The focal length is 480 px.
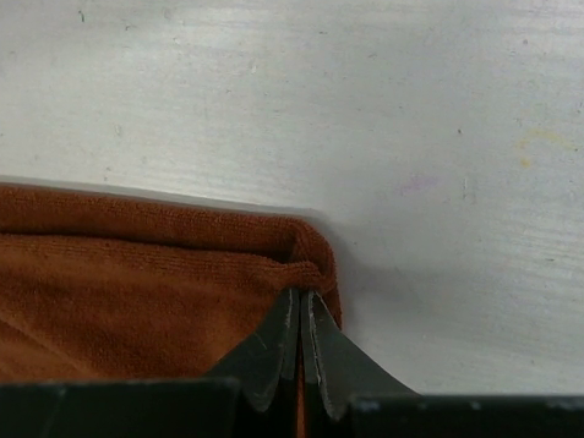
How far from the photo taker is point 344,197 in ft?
0.504

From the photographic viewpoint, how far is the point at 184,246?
17.0 cm

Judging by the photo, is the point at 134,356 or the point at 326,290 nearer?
the point at 326,290

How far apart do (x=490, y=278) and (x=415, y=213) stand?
1.23 inches

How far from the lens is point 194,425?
32mm

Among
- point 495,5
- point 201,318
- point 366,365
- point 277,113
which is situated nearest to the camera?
point 366,365

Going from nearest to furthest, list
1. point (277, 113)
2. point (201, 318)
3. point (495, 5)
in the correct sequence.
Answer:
1. point (495, 5)
2. point (277, 113)
3. point (201, 318)

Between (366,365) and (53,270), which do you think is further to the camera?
(53,270)

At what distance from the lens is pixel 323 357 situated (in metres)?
0.090

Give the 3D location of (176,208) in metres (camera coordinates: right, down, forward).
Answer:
(-0.040, -0.003, 0.168)

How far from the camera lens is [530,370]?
0.154m

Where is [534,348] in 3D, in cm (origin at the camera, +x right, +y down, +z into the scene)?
(7.9, 4.2, 15.1)

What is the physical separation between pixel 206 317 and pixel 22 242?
74 millimetres

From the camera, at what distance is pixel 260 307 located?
16.5cm

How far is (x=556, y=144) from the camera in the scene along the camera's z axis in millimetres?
132

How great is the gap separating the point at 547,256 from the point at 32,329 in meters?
0.184

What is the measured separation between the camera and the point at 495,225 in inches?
5.64

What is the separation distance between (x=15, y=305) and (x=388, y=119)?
0.502 feet

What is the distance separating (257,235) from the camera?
161 mm

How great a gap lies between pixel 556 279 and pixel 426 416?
132 mm

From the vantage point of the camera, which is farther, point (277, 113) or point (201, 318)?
point (201, 318)

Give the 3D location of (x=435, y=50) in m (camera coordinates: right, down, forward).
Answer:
(0.040, -0.046, 0.134)

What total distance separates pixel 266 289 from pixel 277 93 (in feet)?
0.207
